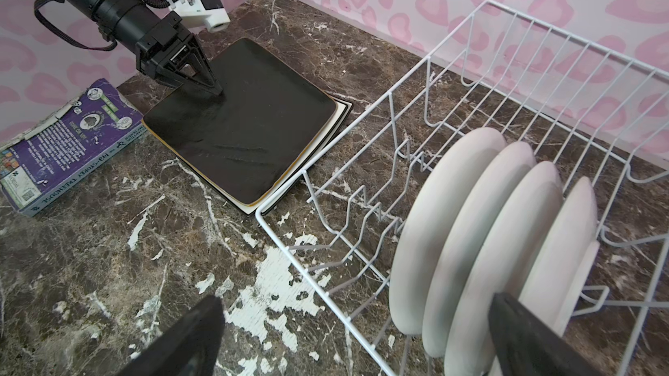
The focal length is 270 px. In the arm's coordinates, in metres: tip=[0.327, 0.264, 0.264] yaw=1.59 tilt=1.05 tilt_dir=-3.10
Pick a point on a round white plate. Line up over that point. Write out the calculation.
Round white plate: pixel (460, 167)
Where the gripper would land: (363, 334)
Error right in the image ≈ 0.078 m
Error up in the image ≈ 0.091 m
Image right, in the arm's axes = (cos(yaw), sin(yaw)) = (cos(1.59), sin(1.59)) = (-0.019, 1.000)
Image up, in the arm's axes = (-sin(yaw), cos(yaw)) = (-1.000, -0.019)
Move = error right × image right + error up × image up = 0.078 × (-0.019, 1.000) + 0.091 × (-1.000, -0.019) = (-0.092, 0.076) m
Goal = tip + move = (0.327, 0.264) + (-0.092, 0.076) = (0.235, 0.340) m
Distance to move = √((-0.092)² + 0.076²) = 0.119 m
Already lined up (within 0.02 m)? 0.119 ≥ 0.02, so no
